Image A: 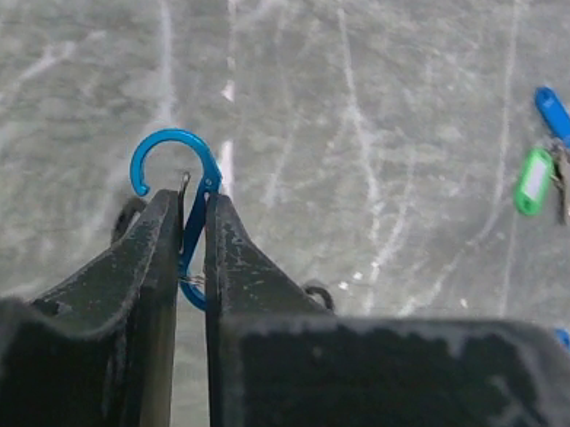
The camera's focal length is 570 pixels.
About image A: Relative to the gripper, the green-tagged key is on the right.
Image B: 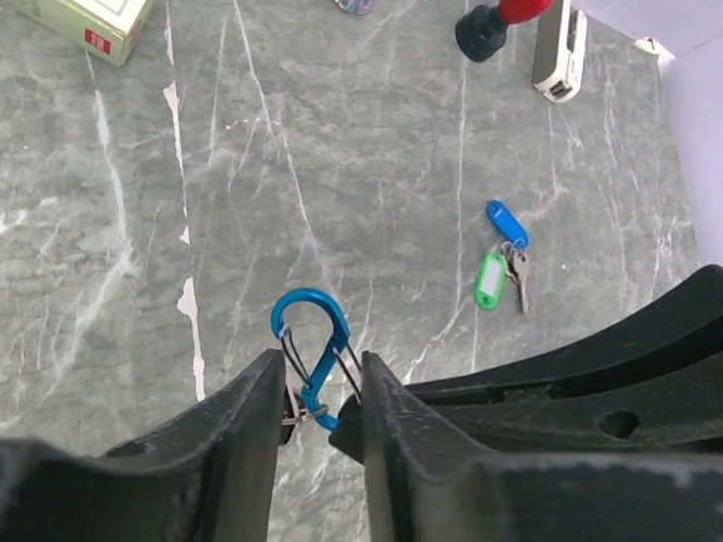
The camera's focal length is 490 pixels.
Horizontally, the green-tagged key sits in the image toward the right.
